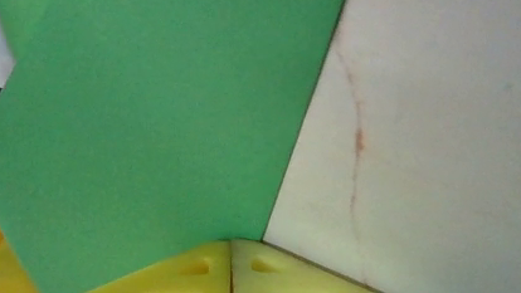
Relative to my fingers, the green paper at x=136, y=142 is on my left.
